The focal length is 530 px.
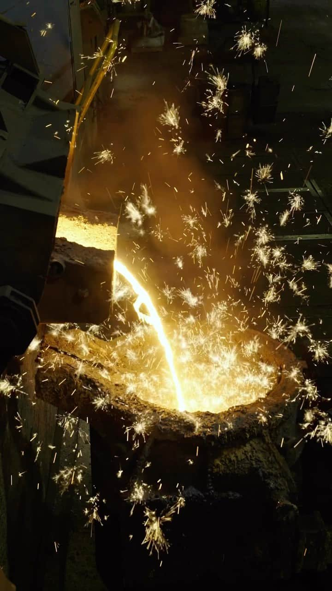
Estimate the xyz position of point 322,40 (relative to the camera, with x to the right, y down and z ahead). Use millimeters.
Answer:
(3631, -5909, 12336)

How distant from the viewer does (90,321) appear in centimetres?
188

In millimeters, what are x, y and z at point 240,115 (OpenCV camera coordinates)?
(1045, -2521, 7465)

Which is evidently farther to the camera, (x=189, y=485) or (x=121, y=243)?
(x=121, y=243)

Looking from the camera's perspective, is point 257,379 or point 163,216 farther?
point 163,216

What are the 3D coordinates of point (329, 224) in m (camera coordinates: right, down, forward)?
(1.72, -0.75, 5.62)

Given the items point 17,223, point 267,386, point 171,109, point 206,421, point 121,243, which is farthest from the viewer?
point 171,109

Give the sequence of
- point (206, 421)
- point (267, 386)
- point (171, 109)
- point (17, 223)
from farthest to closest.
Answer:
point (171, 109)
point (267, 386)
point (206, 421)
point (17, 223)

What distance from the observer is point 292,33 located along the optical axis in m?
12.9

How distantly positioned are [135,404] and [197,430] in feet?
1.01

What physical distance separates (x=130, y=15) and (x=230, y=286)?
278 inches

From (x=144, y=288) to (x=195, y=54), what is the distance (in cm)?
750

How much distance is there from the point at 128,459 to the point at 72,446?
1217 mm

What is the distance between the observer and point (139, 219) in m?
5.75

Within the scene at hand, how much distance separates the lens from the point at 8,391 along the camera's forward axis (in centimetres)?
211

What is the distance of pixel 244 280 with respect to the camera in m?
4.88

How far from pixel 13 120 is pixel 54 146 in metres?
0.16

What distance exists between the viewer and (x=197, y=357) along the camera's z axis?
317 centimetres

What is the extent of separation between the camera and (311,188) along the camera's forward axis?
6.33 m

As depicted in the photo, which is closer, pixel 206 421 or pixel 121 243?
pixel 206 421

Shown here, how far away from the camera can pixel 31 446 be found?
2.59 meters

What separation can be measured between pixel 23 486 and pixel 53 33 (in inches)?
137

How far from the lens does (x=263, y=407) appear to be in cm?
244
